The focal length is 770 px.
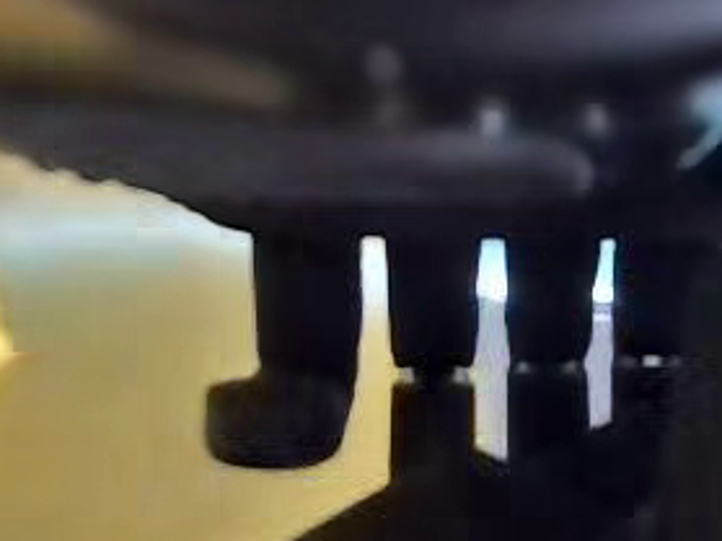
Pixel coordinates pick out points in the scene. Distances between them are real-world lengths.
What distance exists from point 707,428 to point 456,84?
0.03 m

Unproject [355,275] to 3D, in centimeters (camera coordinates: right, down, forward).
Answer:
(-0.1, 0.1, 12.8)

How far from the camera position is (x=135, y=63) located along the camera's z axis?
59mm

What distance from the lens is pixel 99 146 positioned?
68 mm

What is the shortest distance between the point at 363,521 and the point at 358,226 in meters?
0.04

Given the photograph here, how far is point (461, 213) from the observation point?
0.09m

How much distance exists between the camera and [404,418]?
0.13 m

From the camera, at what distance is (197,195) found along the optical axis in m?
0.08

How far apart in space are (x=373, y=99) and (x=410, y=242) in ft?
0.20

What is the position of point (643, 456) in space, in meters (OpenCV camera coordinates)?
(0.030, 0.020, 0.078)

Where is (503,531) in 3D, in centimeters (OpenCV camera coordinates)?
(1.3, 2.5, 7.0)

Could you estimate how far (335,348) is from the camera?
0.13 meters

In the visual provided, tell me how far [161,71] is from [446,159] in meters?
0.02

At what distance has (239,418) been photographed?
123 millimetres

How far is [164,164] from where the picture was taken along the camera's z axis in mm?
69

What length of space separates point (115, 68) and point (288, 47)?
0.044ft

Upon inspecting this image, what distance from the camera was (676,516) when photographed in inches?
2.31
